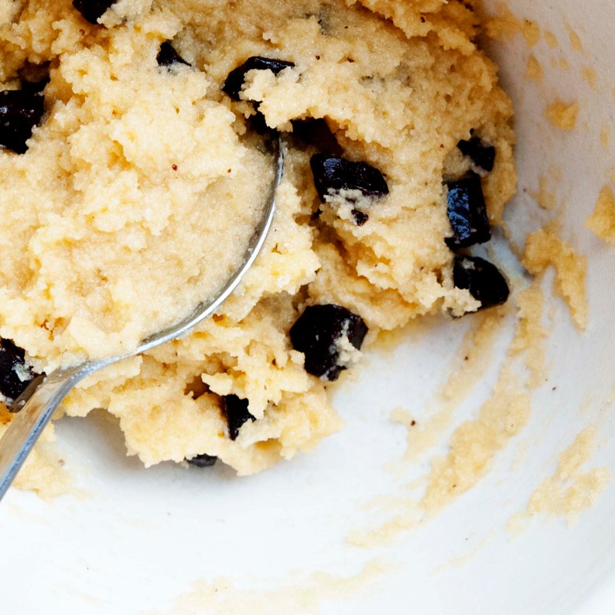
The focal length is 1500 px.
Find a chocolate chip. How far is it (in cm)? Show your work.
Pixel: (466, 212)
Endpoints: (466, 175), (468, 247)
Apparent size = √((468 - 466)² + (247 - 175)²) = 72 px
True size ≈ 1.2 cm
Depth = focal length × true size / apparent size = 1500 × 1.2 / 72 = 25.0 cm
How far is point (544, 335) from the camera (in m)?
0.254
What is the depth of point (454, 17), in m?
0.248
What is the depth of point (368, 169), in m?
0.242
